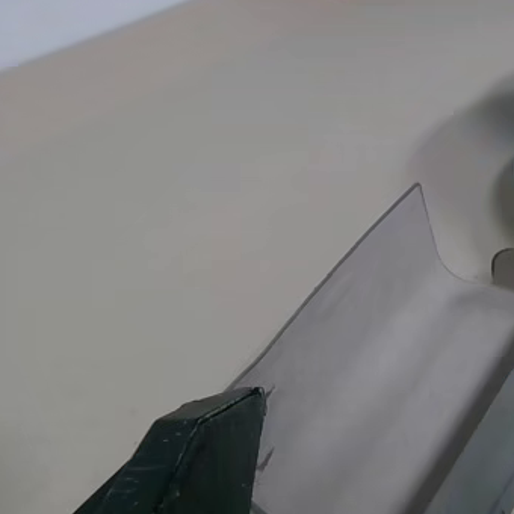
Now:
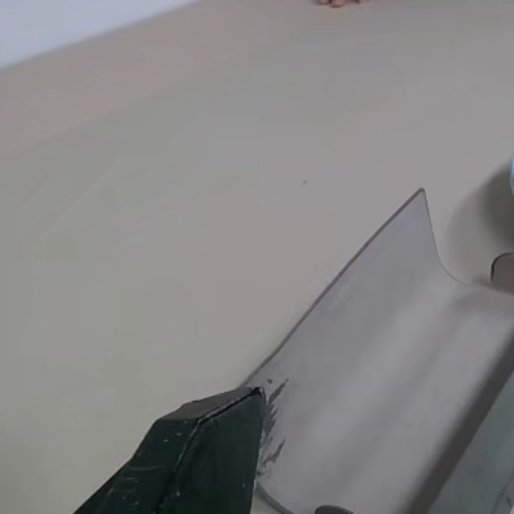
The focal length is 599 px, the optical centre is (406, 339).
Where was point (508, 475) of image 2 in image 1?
[503, 485]
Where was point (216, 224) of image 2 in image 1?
[213, 223]
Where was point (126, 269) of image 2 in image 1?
[121, 271]
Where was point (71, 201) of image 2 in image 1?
[69, 202]
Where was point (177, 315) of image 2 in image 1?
[171, 317]
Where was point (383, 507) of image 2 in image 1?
out of view
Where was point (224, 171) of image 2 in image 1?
[222, 168]
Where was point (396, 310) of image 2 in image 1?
[393, 310]
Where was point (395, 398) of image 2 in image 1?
[390, 402]
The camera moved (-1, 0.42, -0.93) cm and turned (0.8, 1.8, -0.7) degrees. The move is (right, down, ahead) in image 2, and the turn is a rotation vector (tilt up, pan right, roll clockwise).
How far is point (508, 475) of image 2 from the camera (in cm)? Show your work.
Same point in image 1: (503, 485)
Lens distortion: small
With the camera's turn undone = (503, 485) rotated by (-0.8, -1.8, 0.7) degrees = (482, 494)
Parallax in x = 482 − 508 = -26 px
Pixels from centre = 482 − 406 = 76 px
Depth = (focal length × move right − pixels from centre × move ahead) ÷ parallax = (599 × (-1) − 76 × (-0.93)) ÷ (-26) = (-599 − (-70.68)) ÷ (-26) = -528.32 ÷ (-26) = 20.3 cm
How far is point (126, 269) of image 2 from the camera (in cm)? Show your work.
Same point in image 1: (121, 271)
Lens distortion: small
With the camera's turn undone = (121, 271) rotated by (-0.8, -1.8, 0.7) degrees = (99, 275)
Parallax in x = 99 − 126 = -27 px
Pixels from centre = 99 − 406 = -307 px
Depth = (focal length × move right − pixels from centre × move ahead) ÷ parallax = (599 × (-1) − (-307) × (-0.93)) ÷ (-27) = (-599 − 285.51) ÷ (-27) = -884.51 ÷ (-27) = 32.8 cm
